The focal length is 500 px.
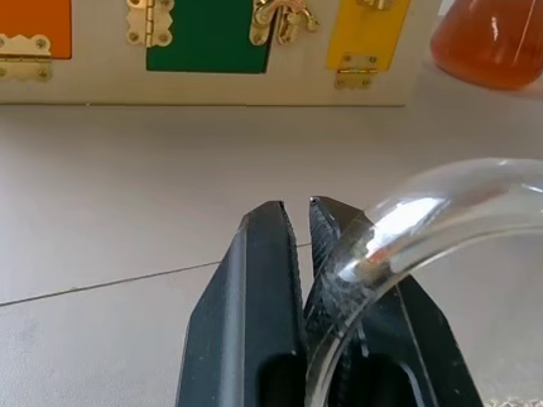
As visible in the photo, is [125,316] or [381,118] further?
[381,118]

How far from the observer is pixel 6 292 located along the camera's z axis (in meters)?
0.147

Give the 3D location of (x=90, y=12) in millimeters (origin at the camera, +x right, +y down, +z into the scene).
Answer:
(-84, -89, 222)

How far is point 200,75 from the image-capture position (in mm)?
262

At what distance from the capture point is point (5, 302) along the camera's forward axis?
14.4 cm

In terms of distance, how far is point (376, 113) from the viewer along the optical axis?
316mm

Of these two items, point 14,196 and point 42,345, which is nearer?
point 42,345

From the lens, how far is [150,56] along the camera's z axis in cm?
24.5

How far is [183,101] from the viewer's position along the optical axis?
269 mm

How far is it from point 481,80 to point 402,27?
146mm

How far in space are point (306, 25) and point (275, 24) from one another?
0.018m

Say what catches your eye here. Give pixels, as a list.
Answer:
- glass mug (499, 291)

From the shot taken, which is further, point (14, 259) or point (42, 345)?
point (14, 259)

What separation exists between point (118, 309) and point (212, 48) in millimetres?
155

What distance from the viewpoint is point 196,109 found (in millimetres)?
271

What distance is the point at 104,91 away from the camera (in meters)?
0.247

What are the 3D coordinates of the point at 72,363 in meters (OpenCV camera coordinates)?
(-0.054, 0.043, 0.133)

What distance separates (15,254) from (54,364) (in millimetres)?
46
